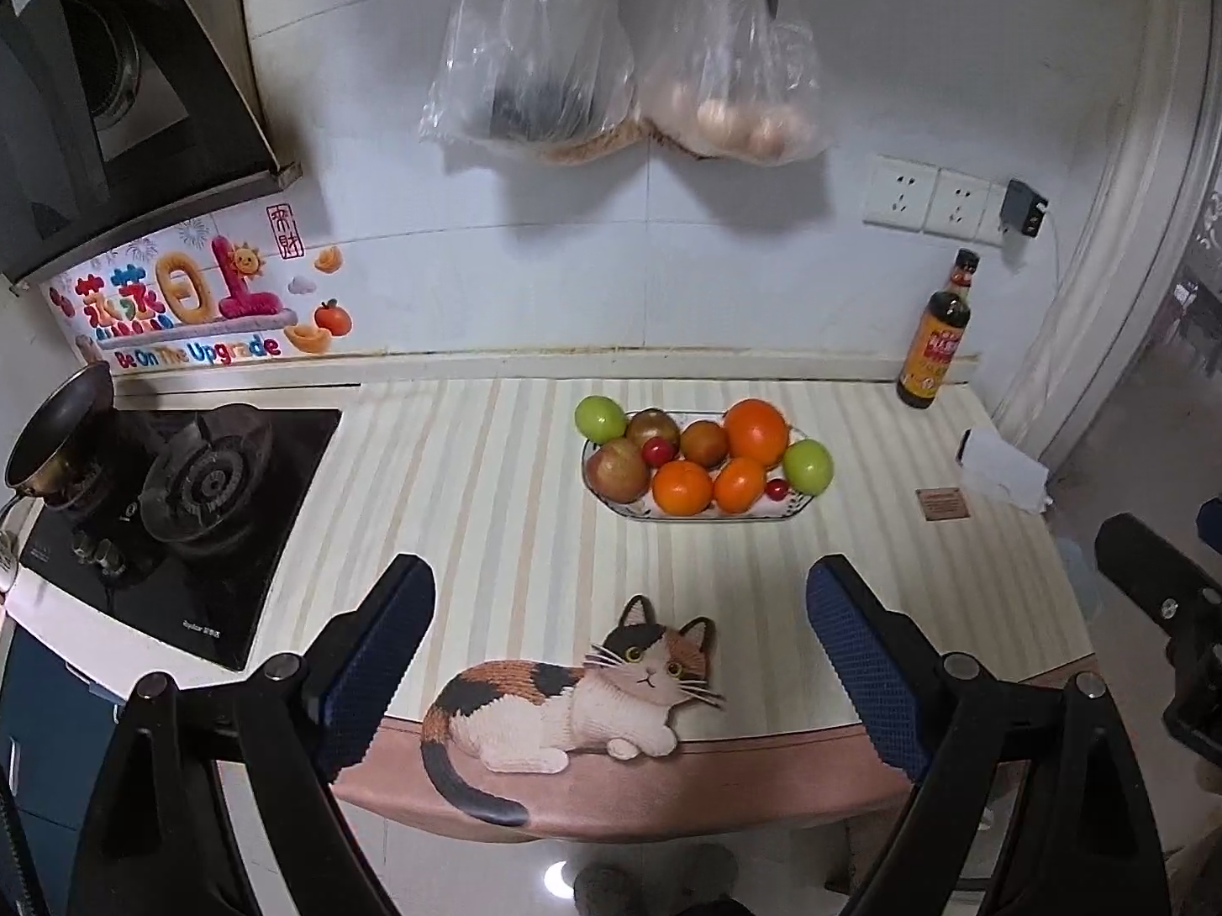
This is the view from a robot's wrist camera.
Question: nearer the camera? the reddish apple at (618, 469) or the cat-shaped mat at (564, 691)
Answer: The cat-shaped mat is nearer.

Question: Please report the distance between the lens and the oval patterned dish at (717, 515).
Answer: 542 mm from the camera.

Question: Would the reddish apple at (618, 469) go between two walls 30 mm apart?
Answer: No.

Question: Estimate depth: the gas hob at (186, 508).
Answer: That's 505 mm.

